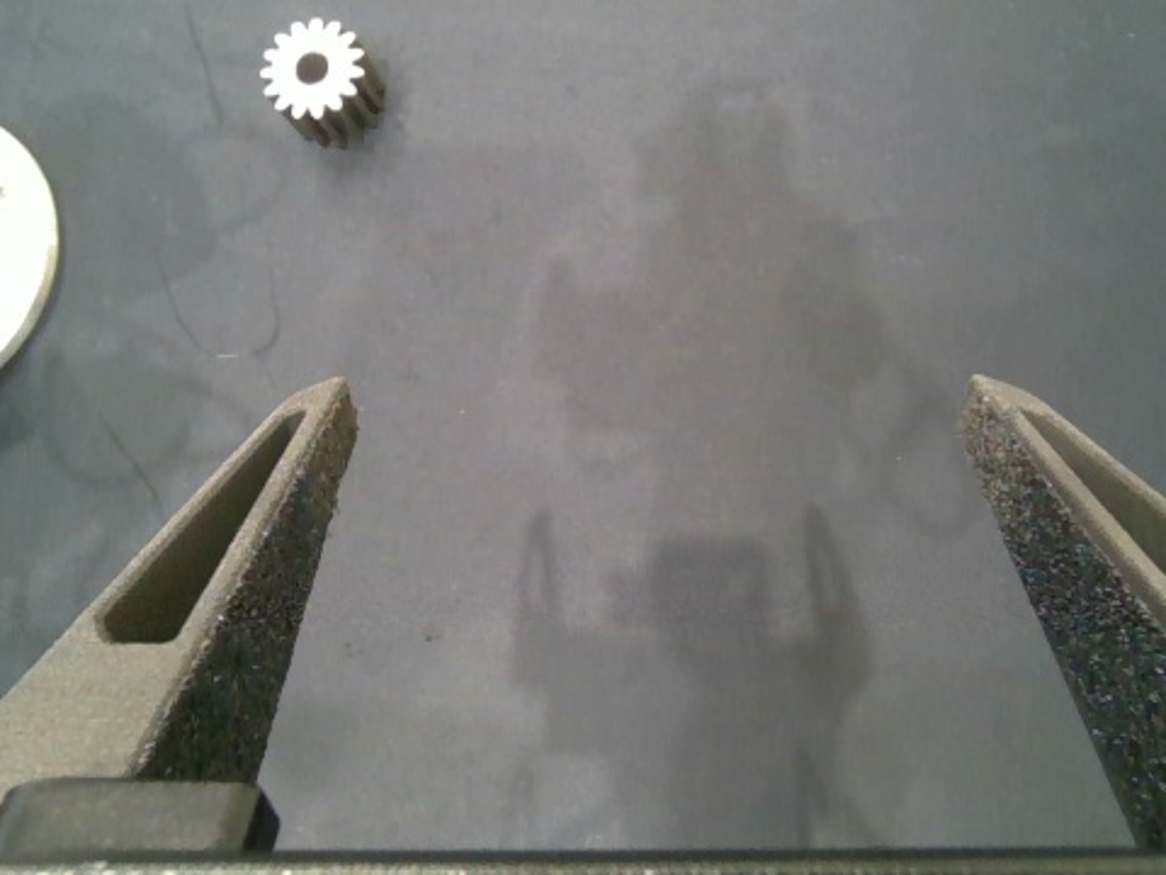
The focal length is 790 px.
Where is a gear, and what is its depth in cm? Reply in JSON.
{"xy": [321, 74], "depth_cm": 31.5}
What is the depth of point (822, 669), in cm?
28.7
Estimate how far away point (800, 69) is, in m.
0.312
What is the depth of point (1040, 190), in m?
0.297
